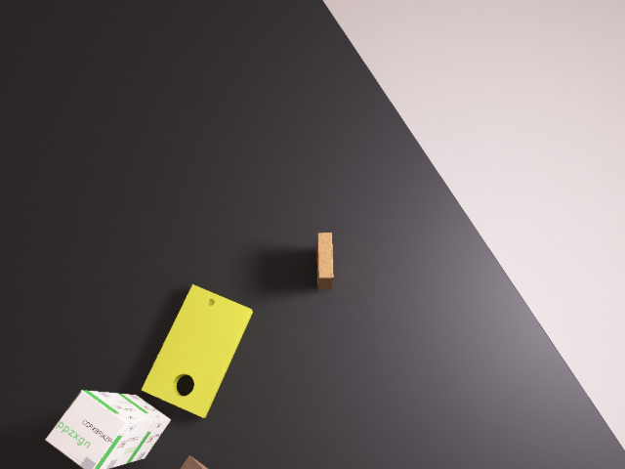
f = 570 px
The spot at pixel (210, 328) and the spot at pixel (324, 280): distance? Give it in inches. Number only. 7
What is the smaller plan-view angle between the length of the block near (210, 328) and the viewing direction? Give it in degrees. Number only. 22
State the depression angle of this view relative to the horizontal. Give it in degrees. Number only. 73
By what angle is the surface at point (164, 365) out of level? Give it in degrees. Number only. 0
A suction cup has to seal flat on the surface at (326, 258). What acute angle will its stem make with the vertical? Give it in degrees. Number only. 1
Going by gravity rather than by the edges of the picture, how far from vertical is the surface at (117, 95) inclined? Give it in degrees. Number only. 90
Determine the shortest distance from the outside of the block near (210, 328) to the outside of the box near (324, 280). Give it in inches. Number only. 4
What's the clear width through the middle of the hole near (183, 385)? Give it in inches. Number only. 1
